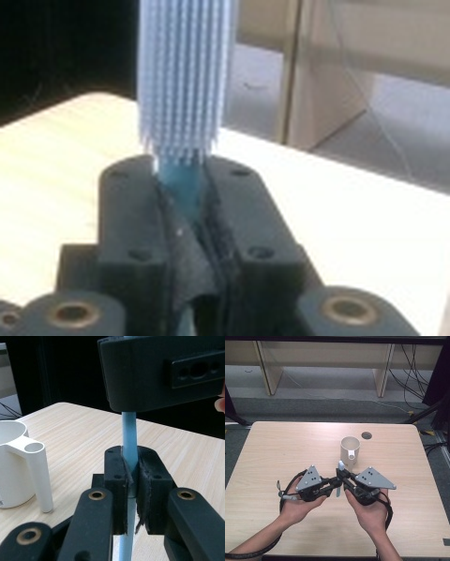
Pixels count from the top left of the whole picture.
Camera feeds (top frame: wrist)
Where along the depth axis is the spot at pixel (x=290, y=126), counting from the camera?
73.7 in

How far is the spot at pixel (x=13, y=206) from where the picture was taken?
18.6 in

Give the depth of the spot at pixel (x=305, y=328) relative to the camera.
2.8 in

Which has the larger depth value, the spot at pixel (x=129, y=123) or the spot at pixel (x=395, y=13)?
the spot at pixel (x=395, y=13)

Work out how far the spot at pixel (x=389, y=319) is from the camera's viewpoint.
2.9 in

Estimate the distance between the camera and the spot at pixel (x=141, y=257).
3.1 in

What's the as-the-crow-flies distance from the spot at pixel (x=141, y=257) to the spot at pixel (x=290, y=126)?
71.2 in

